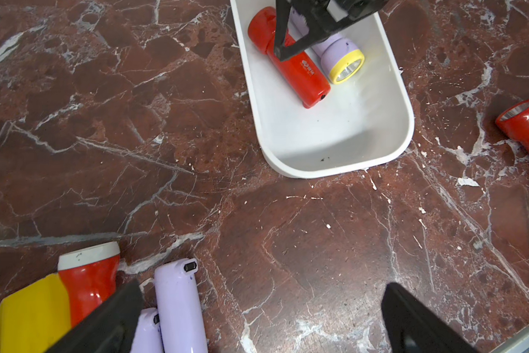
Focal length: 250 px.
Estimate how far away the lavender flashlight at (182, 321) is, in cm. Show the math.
Real span ≈ 3.6 cm
Endpoints: (160, 326), (202, 318)
Apparent span = sqrt((202 - 160)^2 + (326 - 318)^2) = 43 px
Distance from the camera = focal length * real span / apparent span = 250 * 3.6 / 43 = 20.9 cm
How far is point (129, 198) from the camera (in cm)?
27.7
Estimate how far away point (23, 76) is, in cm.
30.3
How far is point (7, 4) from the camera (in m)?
0.326
